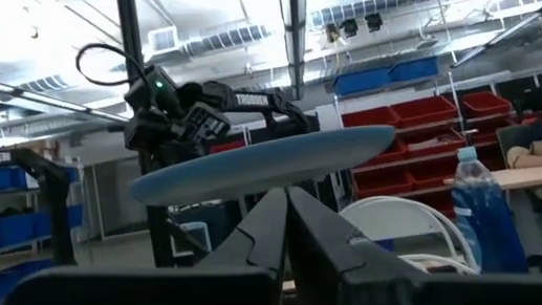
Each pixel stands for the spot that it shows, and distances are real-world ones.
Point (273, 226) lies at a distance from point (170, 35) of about 382 cm.
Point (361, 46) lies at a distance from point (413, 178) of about 188 cm.
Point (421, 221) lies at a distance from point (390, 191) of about 335 cm.
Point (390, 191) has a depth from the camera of 366 cm.
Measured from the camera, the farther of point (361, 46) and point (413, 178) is point (361, 46).
